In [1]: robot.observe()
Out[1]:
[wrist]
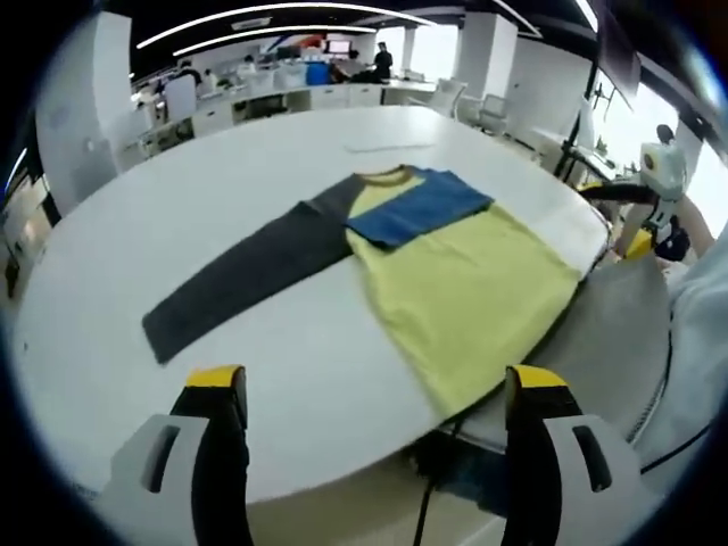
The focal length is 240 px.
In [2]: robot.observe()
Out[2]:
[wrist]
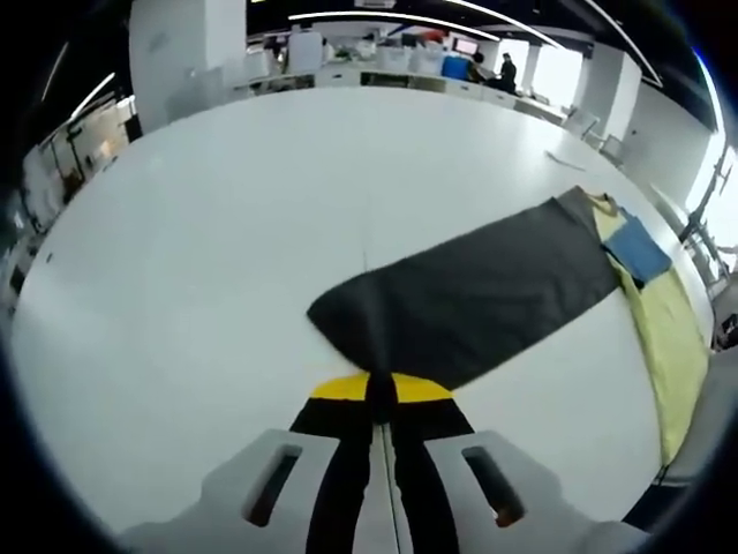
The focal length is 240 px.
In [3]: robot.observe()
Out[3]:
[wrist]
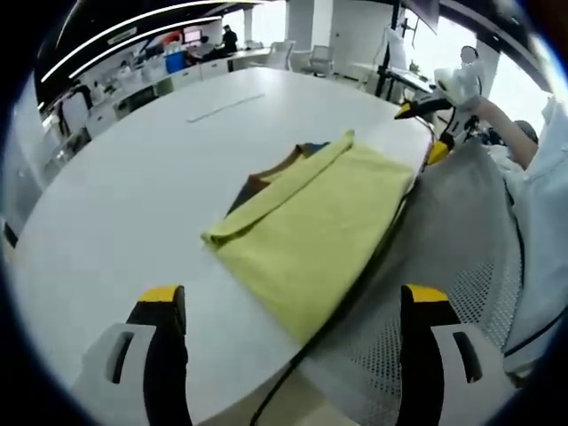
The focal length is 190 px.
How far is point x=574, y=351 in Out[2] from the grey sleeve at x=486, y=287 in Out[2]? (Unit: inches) Somewhere around 3.5 inches.
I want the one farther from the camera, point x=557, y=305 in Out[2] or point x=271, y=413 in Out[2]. I think point x=557, y=305 in Out[2].
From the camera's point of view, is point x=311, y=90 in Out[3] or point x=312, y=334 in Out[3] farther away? Point x=311, y=90 in Out[3] is deeper.
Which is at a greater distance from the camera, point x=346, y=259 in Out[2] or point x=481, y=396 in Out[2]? Point x=346, y=259 in Out[2], it's more distant.
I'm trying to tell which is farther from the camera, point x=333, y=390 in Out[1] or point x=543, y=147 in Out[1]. point x=543, y=147 in Out[1]
